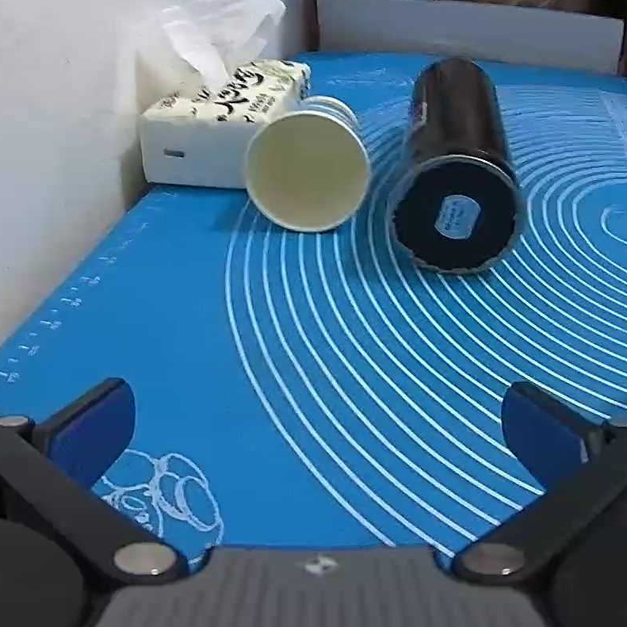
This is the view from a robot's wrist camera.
In photo terms, if a rope tied to the tissue box at pixel (193, 134) is pulled leftwards, does the tissue box at pixel (193, 134) move away from the centre or toward the centre?
=> away from the centre
If this photo were mirrored side-to-side, on which side of centre would the tissue box at pixel (193, 134) be: right or left?
=> right
